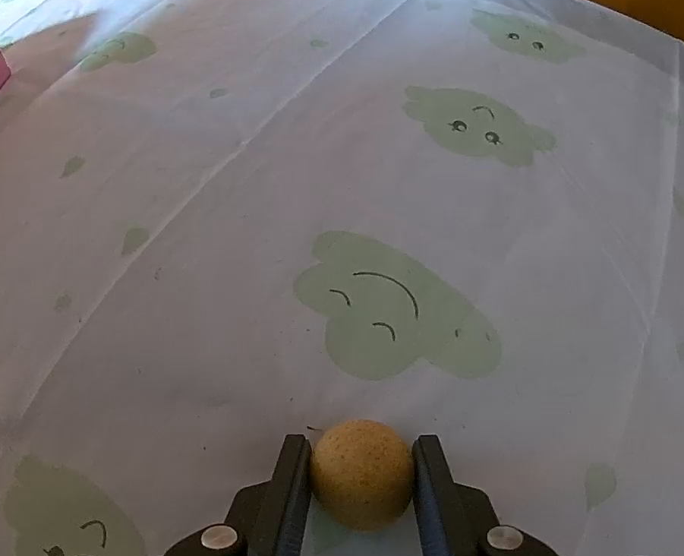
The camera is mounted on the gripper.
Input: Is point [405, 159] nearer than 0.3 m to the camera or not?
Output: Yep
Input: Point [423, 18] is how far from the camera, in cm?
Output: 23.2
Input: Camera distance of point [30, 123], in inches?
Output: 8.2
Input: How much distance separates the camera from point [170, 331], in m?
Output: 0.141
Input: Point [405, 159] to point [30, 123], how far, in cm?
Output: 20.6
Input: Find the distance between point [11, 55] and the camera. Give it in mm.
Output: 269
